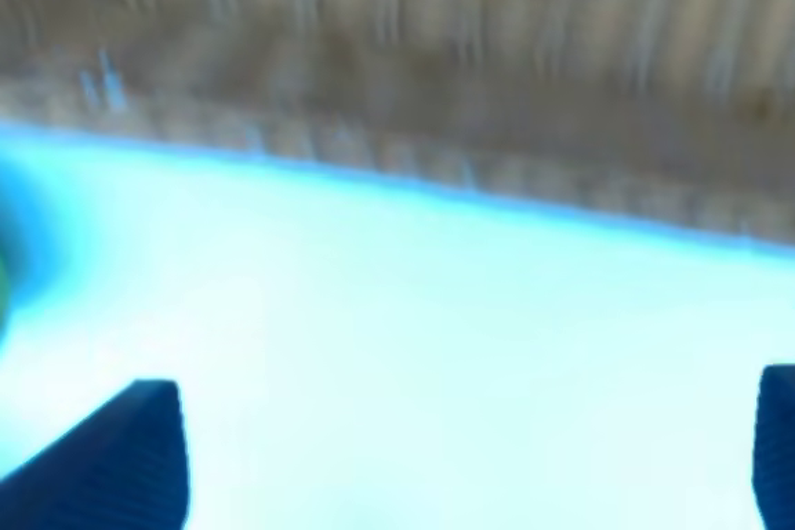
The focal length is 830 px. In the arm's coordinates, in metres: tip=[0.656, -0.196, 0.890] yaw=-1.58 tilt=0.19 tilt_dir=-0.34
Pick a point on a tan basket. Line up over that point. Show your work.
Tan basket: at (685, 80)
Spot straight below the gripper: (422, 199)
Error right in the image ≈ 0.078 m
Error up in the image ≈ 0.039 m
Image right, in the arm's axes = (cos(yaw), sin(yaw)) = (cos(-1.58), sin(-1.58)) = (-0.009, -1.000)
Image up, in the arm's axes = (-sin(yaw), cos(yaw)) = (1.000, -0.009)
Move = error right × image right + error up × image up = 0.078 × (-0.009, -1.000) + 0.039 × (1.000, -0.009) = (0.038, -0.078) m
Target = tip + move = (0.656, -0.196) + (0.038, -0.078) = (0.694, -0.274) m
Length of the move = √(0.038² + (-0.078)²) = 0.087 m
Lined up already (within 0.02 m)? 0.087 ≥ 0.02, so no
